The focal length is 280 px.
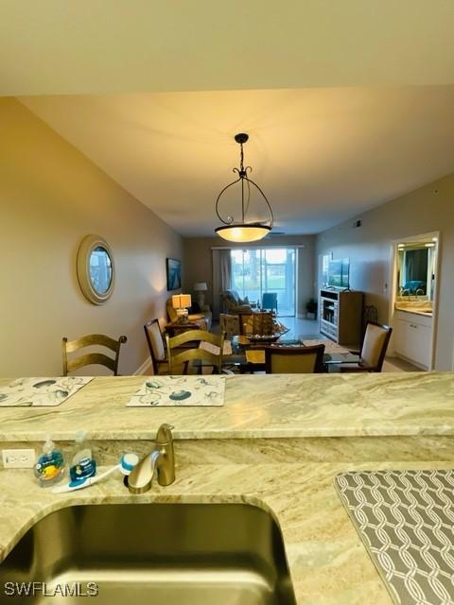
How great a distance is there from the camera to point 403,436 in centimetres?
87

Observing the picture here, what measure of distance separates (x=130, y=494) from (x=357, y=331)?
19.0 ft

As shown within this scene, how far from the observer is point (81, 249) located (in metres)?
2.60

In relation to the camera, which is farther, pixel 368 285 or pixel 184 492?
pixel 368 285

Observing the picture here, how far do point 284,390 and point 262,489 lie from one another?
42cm

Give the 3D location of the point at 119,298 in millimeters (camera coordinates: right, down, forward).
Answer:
(-1343, -53, 3525)

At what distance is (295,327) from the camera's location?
24.9 ft

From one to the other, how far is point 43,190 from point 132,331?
7.39 ft

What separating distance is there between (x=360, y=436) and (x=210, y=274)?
8.41 meters

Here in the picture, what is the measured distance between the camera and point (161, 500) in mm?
772

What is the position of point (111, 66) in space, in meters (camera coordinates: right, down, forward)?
(-0.54, -1.09, 1.31)

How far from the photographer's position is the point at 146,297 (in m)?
4.65

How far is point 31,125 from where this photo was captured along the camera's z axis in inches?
78.8

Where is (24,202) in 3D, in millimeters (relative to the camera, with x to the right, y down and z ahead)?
(-1380, -679, 1917)

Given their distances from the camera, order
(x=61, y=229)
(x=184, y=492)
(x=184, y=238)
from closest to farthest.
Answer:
1. (x=184, y=492)
2. (x=61, y=229)
3. (x=184, y=238)

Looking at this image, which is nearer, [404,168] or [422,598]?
[422,598]

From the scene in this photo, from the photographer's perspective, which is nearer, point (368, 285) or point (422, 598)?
point (422, 598)

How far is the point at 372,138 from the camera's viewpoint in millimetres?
2410

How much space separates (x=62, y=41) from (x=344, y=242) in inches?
252

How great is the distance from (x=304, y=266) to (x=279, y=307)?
167 cm

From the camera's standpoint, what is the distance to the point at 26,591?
735mm

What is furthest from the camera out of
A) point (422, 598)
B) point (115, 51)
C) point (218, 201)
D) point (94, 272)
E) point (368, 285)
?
point (368, 285)

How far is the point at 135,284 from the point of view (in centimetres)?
412
